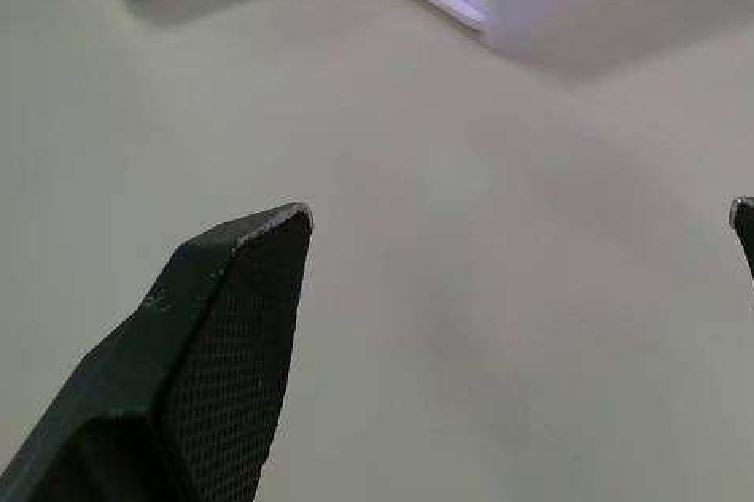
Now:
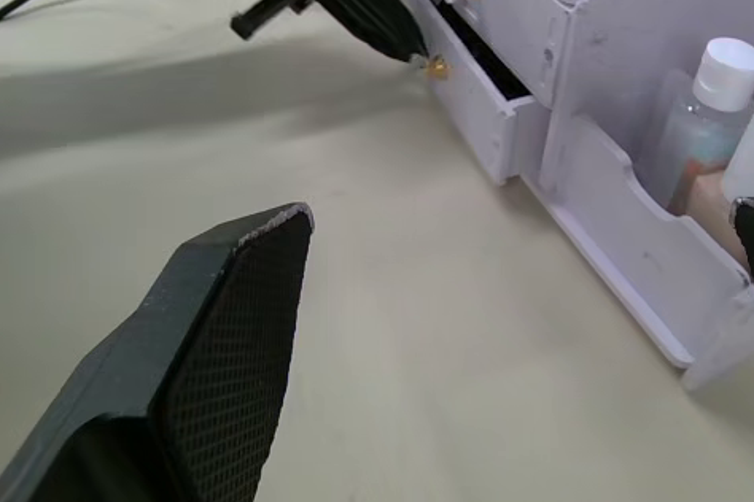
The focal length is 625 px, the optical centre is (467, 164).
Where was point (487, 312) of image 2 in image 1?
[296, 27]
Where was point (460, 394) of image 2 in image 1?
[276, 84]
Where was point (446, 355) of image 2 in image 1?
[259, 61]
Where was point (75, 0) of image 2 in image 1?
out of view
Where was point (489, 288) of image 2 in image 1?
[296, 11]
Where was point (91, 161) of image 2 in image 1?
out of view
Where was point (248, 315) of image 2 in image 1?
on the gripper
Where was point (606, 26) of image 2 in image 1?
out of view
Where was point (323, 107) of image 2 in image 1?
out of view
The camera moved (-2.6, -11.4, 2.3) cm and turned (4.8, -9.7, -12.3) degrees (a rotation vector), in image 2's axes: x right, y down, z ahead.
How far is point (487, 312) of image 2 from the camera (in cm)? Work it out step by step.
In image 1: (296, 27)
Lens distortion: small
With the camera's turn undone = (296, 27) rotated by (-4.8, 9.7, 12.3) degrees = (433, 63)
Shift in y = 63 − 312 = -249 px
Pixels from centre = 63 − 164 = -101 px
Depth = (focal length × move down − pixels from centre × move ahead) / shift = (625 × (-11.4) − (-101) × 2.3) / (-249) = (-7125 − (-232.3)) / (-249) = -6892.7 / (-249) = 27.7 cm
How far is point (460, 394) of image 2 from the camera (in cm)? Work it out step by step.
In image 1: (276, 84)
Lens distortion: small
With the camera's turn undone = (276, 84) rotated by (-4.8, 9.7, 12.3) degrees = (402, 112)
Shift in y = 112 − 394 = -282 px
Pixels from centre = 112 − 164 = -52 px
Depth = (focal length × move down − pixels from centre × move ahead) / shift = (625 × (-11.4) − (-52) × 2.3) / (-282) = (-7125 − (-119.6)) / (-282) = -7005.4 / (-282) = 24.8 cm
